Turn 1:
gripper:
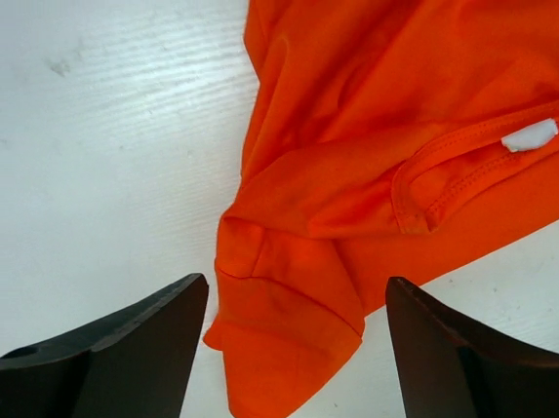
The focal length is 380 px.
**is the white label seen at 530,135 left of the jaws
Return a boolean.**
False

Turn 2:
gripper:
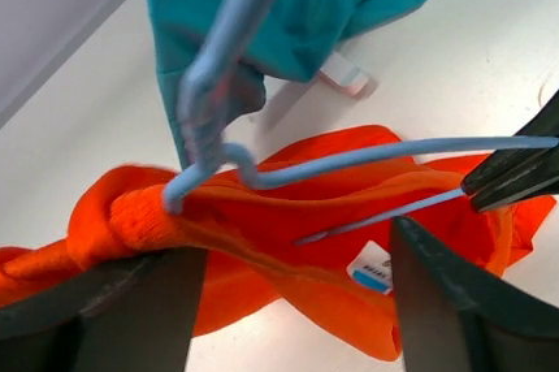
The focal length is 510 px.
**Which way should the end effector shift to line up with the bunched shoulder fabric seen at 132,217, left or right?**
Left.

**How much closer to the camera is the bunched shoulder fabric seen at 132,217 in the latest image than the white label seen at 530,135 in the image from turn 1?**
10.9 cm.

